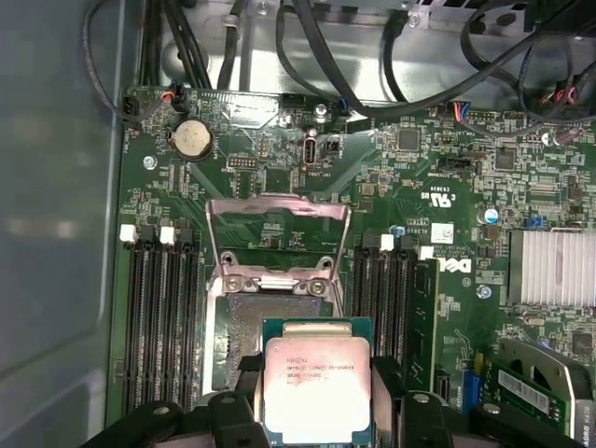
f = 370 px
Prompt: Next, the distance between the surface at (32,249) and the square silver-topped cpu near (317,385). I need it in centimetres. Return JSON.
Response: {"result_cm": 12.2}

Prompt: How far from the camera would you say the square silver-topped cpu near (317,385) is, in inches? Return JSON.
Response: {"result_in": 5.6}

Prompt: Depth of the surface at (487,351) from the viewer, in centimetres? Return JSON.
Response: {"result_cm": 21.3}

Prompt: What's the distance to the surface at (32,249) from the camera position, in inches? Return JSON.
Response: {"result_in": 5.5}

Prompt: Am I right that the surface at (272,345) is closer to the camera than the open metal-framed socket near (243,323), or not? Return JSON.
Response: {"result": true}

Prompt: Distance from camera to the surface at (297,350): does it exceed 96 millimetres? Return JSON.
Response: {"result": true}

